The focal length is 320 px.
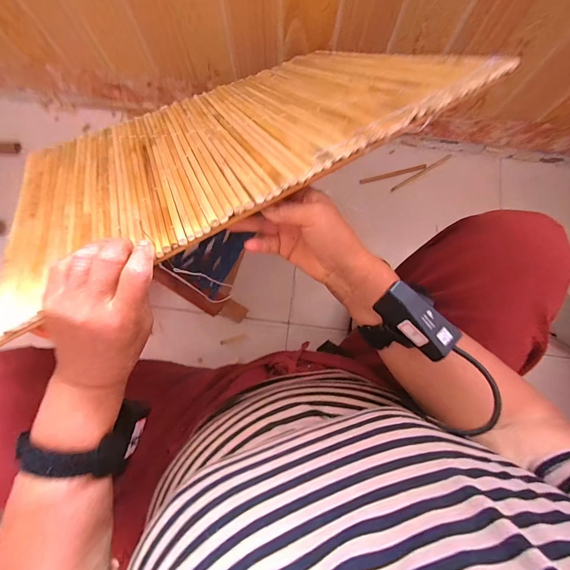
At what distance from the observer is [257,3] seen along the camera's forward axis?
0.566 m

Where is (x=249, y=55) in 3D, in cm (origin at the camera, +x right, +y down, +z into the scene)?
(-7.4, -47.6, 67.1)

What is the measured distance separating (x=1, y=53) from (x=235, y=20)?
1.855 feet

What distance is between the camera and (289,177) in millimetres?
293

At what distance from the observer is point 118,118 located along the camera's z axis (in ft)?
2.784

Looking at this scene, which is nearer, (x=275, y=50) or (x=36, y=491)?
(x=36, y=491)

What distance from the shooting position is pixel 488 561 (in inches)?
6.13

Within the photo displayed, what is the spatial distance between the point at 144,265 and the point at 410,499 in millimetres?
246

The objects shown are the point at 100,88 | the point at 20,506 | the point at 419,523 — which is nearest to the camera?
the point at 419,523

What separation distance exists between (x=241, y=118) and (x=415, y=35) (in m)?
0.405

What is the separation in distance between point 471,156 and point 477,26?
34.5cm

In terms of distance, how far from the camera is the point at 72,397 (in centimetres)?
25.9

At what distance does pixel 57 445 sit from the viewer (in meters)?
0.255

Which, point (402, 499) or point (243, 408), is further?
point (243, 408)

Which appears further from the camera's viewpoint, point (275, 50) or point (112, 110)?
point (112, 110)

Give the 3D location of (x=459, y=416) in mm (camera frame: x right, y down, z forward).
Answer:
(153, 115, 283)

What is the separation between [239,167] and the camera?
34.3cm

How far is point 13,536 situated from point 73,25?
83.8 centimetres

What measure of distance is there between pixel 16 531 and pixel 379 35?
828 mm

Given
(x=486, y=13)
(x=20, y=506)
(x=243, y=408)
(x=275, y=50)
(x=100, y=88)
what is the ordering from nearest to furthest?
1. (x=20, y=506)
2. (x=243, y=408)
3. (x=486, y=13)
4. (x=275, y=50)
5. (x=100, y=88)

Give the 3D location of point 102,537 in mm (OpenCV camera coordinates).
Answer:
(-152, 210, 269)

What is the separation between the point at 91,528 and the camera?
0.260 meters

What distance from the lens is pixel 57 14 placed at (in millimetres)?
622
